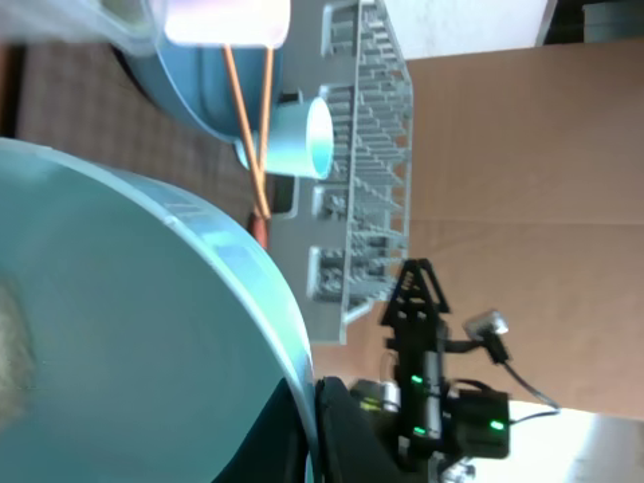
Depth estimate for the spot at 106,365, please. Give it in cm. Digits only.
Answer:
13.6
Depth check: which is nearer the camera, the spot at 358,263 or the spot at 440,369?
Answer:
spot at 440,369
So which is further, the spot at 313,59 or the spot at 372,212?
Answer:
spot at 372,212
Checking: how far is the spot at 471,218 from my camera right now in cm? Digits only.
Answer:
106.0
